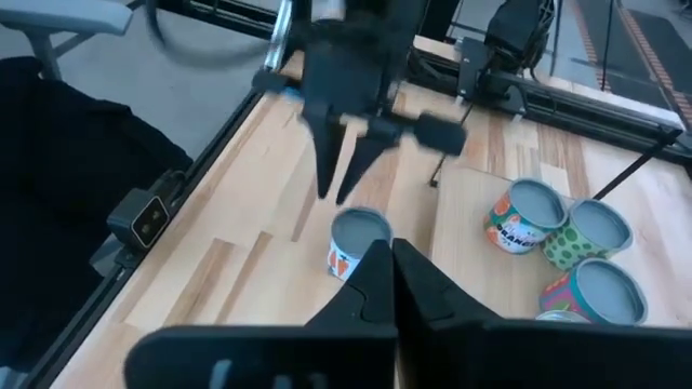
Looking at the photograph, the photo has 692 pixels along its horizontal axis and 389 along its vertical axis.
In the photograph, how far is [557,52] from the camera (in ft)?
8.593

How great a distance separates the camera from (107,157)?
2.208ft

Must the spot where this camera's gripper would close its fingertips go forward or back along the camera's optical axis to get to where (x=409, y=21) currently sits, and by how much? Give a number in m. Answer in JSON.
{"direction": "forward", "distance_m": 0.157}

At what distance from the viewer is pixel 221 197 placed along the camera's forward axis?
427 mm

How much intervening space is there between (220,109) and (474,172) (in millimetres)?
1554

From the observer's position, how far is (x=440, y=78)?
63.4 cm

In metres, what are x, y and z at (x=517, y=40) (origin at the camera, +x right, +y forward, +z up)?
(0.250, 0.525, 0.236)

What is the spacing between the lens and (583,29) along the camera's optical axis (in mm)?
2967

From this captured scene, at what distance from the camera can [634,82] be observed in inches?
99.69

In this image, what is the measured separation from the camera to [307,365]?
3.6cm

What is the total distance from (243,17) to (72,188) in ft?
1.470

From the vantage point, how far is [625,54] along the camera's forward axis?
2802 millimetres

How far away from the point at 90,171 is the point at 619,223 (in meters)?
0.827

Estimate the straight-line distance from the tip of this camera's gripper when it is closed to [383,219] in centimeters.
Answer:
25.8

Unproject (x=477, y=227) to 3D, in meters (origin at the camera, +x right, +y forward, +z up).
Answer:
(0.146, 0.407, -0.035)

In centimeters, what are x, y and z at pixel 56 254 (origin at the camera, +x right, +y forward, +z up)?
(-50.2, 59.2, -9.8)

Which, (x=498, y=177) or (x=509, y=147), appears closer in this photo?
(x=498, y=177)

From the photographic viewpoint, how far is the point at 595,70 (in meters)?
2.550

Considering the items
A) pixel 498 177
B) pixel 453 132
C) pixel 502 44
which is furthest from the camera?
pixel 502 44

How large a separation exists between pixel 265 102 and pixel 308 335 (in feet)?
1.820

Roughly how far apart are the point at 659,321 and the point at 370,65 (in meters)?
0.467

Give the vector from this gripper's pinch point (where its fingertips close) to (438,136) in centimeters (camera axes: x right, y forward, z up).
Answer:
(5.6, 16.0, 6.5)

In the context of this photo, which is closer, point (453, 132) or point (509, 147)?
point (453, 132)

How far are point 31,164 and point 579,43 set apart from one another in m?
3.434

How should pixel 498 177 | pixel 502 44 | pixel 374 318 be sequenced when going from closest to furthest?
pixel 374 318
pixel 498 177
pixel 502 44

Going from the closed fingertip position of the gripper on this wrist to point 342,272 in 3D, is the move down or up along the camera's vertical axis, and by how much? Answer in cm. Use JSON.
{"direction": "down", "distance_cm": 6.3}

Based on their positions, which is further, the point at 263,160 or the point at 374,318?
the point at 263,160
